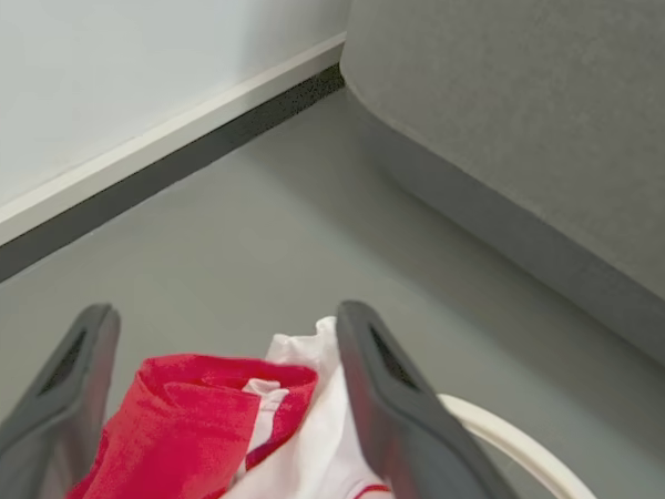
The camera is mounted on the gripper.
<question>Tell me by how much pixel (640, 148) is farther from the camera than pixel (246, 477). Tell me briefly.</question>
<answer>Just about 0.137 m.</answer>
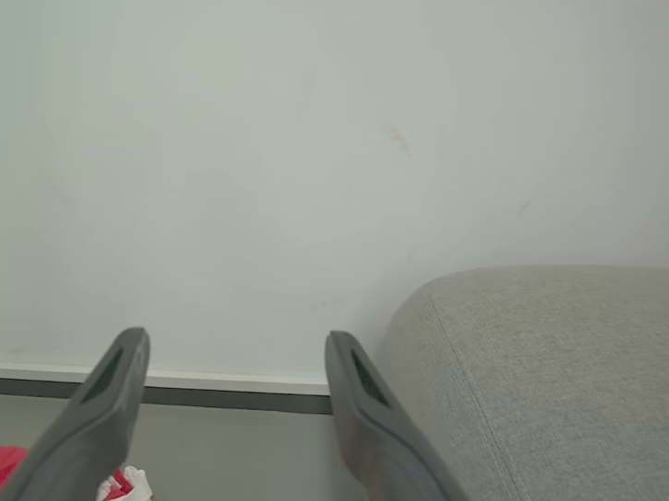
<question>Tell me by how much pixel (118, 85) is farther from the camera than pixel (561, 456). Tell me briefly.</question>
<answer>Just about 0.238 m.</answer>
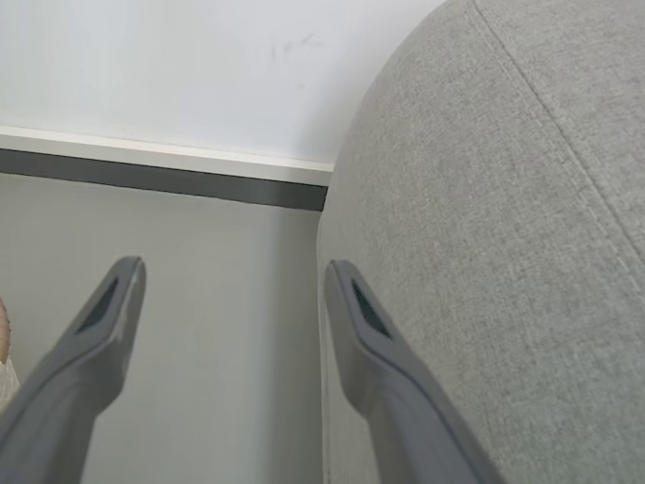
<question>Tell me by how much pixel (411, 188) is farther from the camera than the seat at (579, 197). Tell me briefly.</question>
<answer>Just about 0.061 m.</answer>
